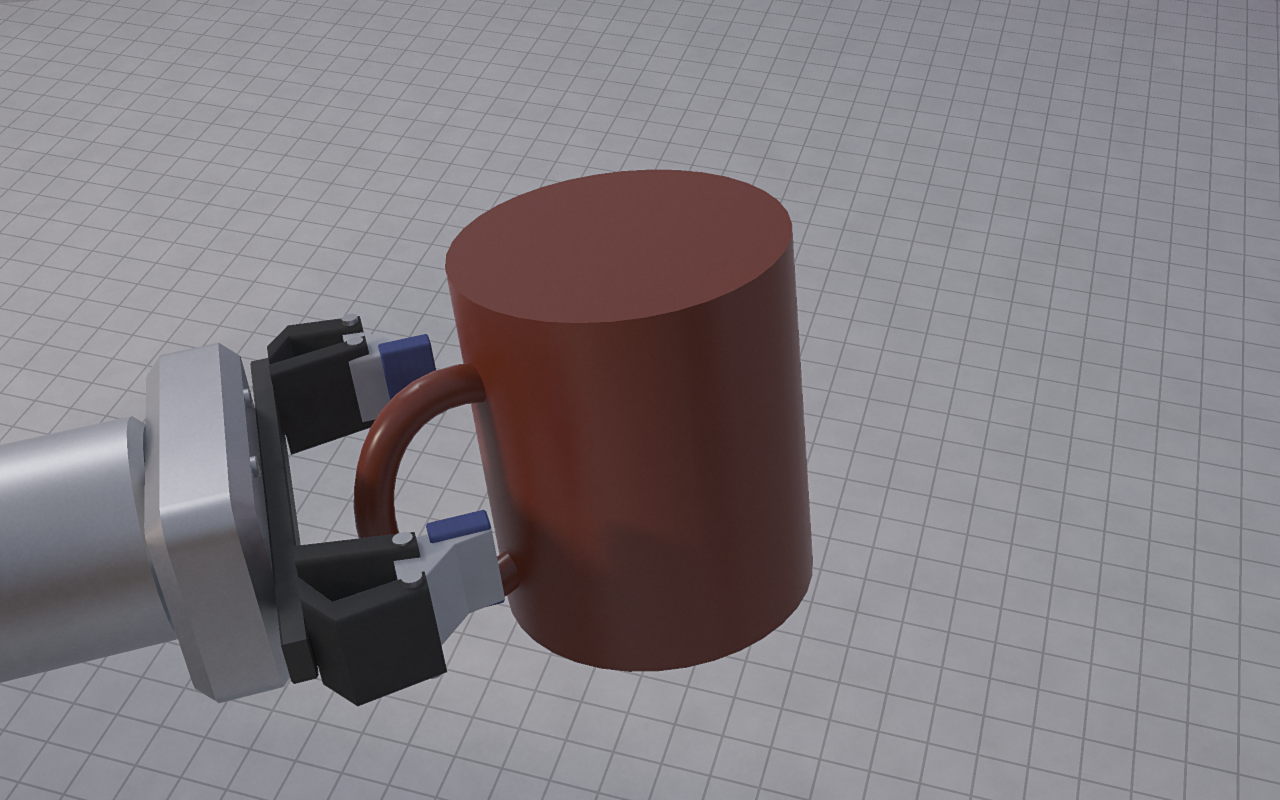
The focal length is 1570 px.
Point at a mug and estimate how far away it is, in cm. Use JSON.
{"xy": [627, 415], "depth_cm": 36.0}
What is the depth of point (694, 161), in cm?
234.2
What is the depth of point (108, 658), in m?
1.637
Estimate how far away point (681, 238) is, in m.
0.381
